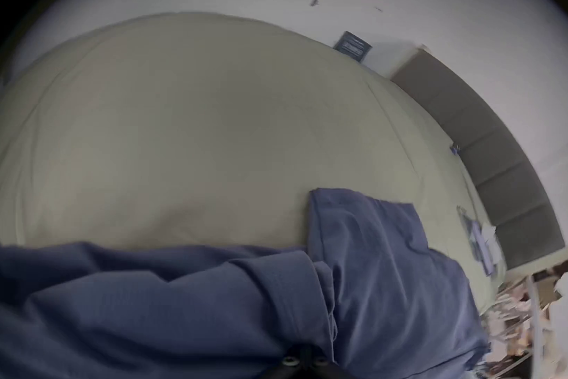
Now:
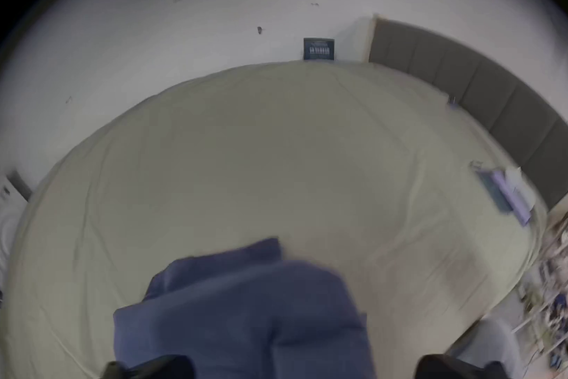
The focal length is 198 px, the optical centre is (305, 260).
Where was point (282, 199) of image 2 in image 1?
[280, 143]
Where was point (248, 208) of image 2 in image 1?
[233, 139]
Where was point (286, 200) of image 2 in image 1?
[285, 146]
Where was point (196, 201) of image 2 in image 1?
[164, 115]
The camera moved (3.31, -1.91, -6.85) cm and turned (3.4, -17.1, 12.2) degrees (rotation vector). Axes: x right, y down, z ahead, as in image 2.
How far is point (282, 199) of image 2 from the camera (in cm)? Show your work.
In image 1: (280, 143)
Lens distortion: too large to triangulate
Estimated depth ≈ 23.4 cm
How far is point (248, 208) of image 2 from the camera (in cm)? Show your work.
In image 1: (233, 139)
Lens distortion: too large to triangulate
Estimated depth ≈ 22.4 cm
